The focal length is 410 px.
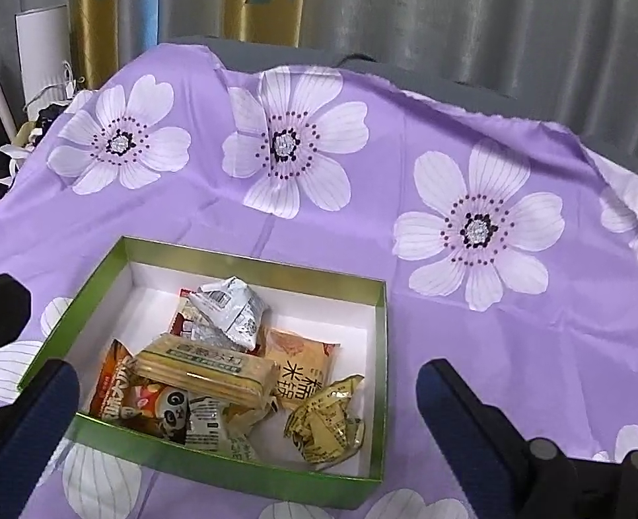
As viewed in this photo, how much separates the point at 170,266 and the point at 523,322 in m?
0.414

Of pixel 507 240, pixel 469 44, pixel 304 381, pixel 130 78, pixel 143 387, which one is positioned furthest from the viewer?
pixel 469 44

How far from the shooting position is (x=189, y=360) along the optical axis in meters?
0.289

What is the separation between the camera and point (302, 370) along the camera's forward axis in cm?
33.6

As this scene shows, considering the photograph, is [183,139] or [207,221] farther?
[183,139]

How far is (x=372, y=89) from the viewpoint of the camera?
1.718ft

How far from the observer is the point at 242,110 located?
53.3 cm

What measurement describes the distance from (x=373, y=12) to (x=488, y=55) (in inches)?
11.22

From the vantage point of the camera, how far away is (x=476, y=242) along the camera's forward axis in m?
0.527

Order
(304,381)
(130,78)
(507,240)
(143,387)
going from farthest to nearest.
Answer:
1. (130,78)
2. (507,240)
3. (304,381)
4. (143,387)

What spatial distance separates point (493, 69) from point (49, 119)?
3.200 feet

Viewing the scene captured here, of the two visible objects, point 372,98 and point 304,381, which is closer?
point 304,381

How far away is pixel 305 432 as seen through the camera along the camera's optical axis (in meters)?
0.280

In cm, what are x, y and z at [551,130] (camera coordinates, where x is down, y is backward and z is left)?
(-16.1, -44.8, -31.1)

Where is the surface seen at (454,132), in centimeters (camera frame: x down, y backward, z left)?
(-16.7, -50.9, -18.7)

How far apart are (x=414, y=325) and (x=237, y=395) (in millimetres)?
230

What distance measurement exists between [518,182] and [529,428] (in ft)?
1.031

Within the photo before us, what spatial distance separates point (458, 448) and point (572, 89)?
1.006m

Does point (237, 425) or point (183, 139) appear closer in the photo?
point (237, 425)

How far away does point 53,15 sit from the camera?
2.559ft

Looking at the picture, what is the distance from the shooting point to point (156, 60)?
600 millimetres

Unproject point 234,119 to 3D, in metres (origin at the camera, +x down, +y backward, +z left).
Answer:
(-0.207, -0.565, 0.121)

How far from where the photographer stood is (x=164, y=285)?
41.1 centimetres
